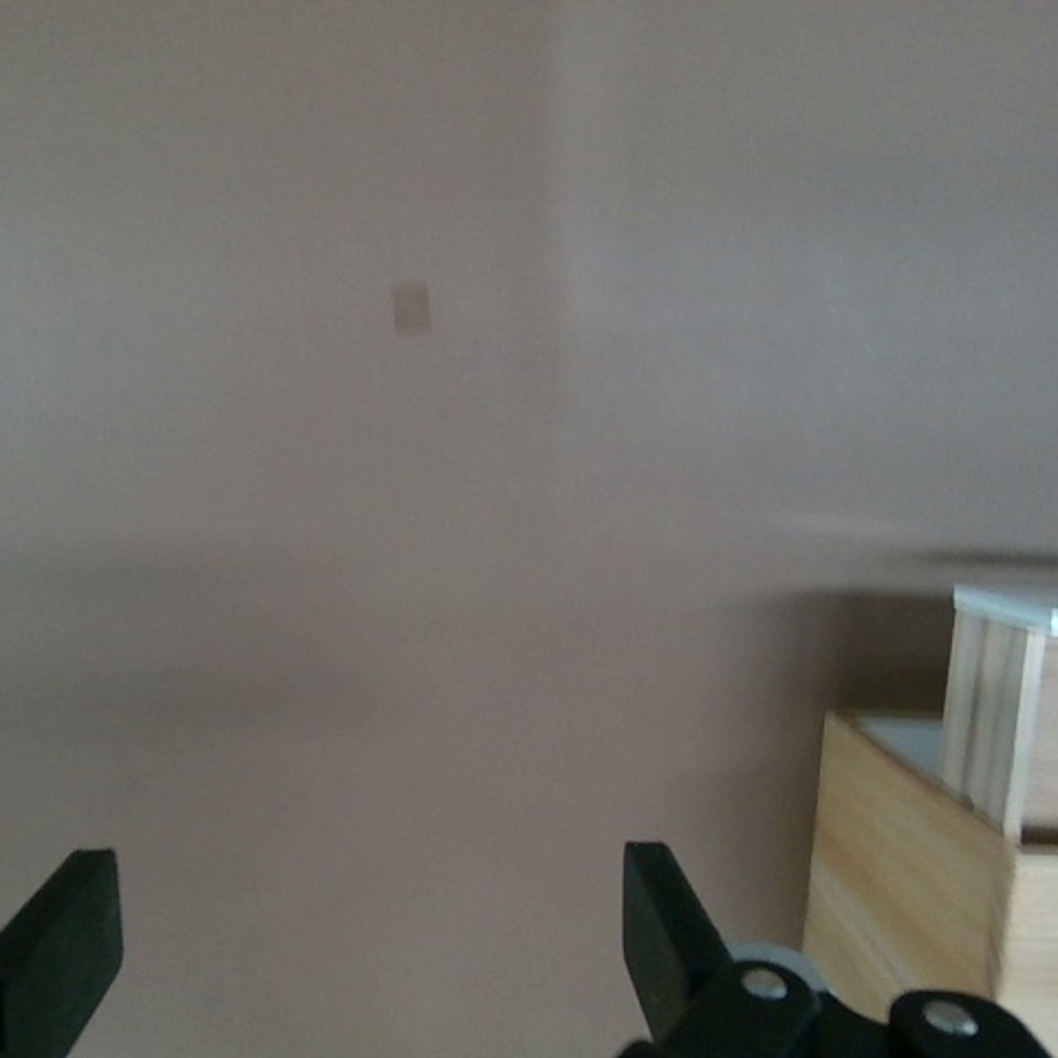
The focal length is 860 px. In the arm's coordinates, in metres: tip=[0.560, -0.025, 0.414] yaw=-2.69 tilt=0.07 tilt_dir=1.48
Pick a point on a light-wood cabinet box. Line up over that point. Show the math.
Light-wood cabinet box: pixel (1019, 677)
Where the gripper would land: (439, 536)
Offset right in the image ≈ 0.284 m
Offset up in the image ≈ -0.047 m
Image right, in the arm's axes = (cos(yaw), sin(yaw)) = (cos(-2.69), sin(-2.69)) = (-0.900, -0.436)
Image up, in the arm's axes = (-sin(yaw), cos(yaw)) = (0.436, -0.900)
Move = offset right · image right + offset up · image up = 0.284 · (-0.900, -0.436) + (-0.047) · (0.436, -0.900) = (-0.276, -0.082) m
New position = tip + move = (0.560, -0.025) + (-0.276, -0.082) = (0.284, -0.107) m
Length of the move = √((-0.276)² + (-0.082)²) = 0.288 m
Lined up before the move (within 0.02 m)? 0.288 ≥ 0.02, so no
